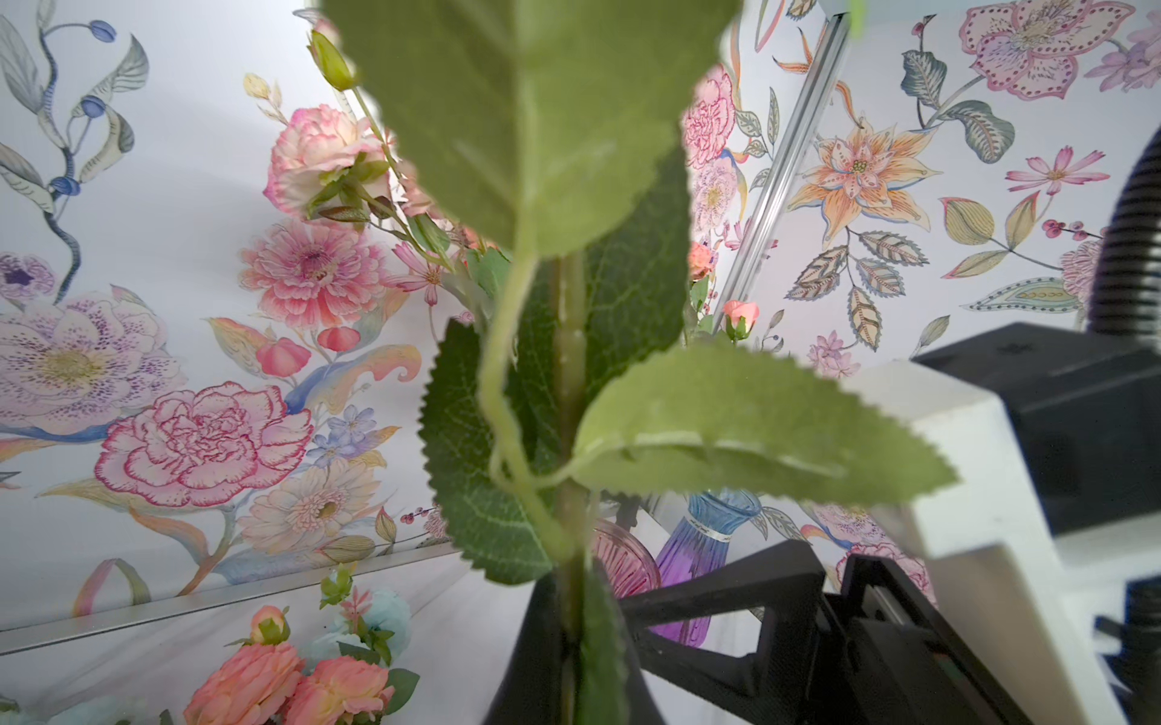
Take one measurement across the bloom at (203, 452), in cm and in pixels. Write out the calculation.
Actual span ≈ 12.0 cm
Edge pixels: (192, 390), (213, 505)
Span in pixels = √((213 − 192)² + (505 − 390)²) = 117 px
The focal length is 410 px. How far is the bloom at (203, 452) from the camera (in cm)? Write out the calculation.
Depth = focal length × actual span ÷ span in pixels = 410 × 12.0 ÷ 117 = 42.1 cm
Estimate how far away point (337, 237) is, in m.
0.40
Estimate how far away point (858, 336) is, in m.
0.68
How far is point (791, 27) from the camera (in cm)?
68.2
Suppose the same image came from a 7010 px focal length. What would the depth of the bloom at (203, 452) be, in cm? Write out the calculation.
Depth = focal length × actual span ÷ span in pixels = 7010 × 12.0 ÷ 117 = 719.0 cm
